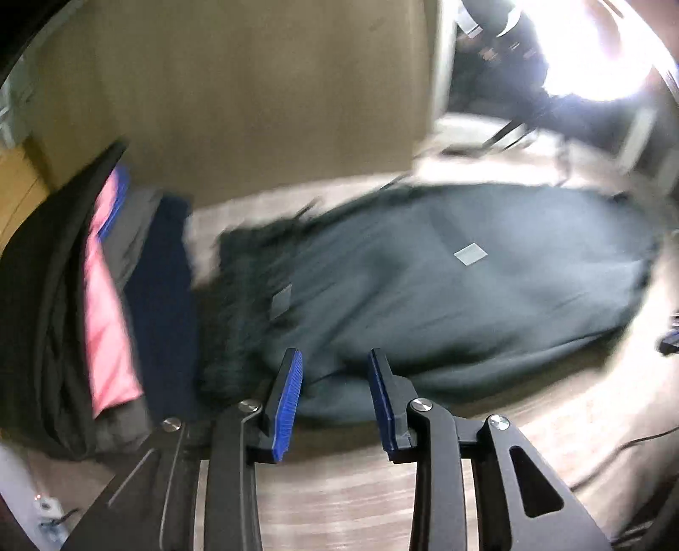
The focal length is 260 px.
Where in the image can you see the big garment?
[446,288]

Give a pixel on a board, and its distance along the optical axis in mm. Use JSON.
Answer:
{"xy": [238, 93], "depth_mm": 217}

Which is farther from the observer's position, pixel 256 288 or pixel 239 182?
pixel 239 182

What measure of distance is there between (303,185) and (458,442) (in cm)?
33.3

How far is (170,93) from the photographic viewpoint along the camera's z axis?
0.190 meters

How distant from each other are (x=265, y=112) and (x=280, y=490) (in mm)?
380

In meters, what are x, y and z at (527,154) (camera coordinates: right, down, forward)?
(0.444, -0.307, 0.428)

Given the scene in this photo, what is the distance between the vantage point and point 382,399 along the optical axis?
78 mm

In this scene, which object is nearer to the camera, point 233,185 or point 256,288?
point 256,288

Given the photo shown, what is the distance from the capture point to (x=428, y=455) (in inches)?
2.00

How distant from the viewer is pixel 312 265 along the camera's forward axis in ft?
0.742

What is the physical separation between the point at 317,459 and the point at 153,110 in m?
0.406

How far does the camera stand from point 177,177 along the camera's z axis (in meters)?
0.277

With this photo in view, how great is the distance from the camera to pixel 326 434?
18.7 centimetres

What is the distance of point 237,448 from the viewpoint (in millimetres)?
53

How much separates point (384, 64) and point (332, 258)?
0.772 feet

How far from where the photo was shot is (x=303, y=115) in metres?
0.253

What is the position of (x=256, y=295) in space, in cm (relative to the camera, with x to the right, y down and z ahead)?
(-6.7, 0.9, 21.1)

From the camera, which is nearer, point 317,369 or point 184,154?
point 317,369
